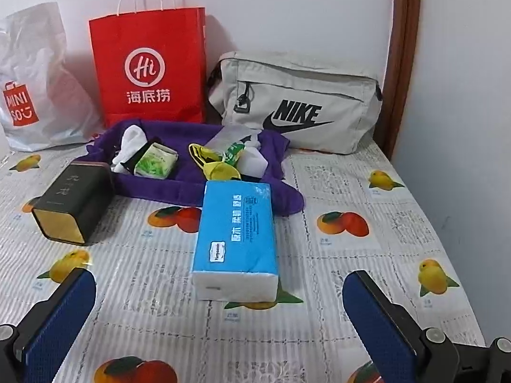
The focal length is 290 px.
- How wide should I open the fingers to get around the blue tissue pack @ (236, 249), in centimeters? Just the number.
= 8.4
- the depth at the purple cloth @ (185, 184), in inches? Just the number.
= 16.8
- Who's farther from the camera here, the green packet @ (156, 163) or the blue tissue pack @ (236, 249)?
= green packet
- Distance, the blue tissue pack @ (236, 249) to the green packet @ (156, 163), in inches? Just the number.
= 9.6
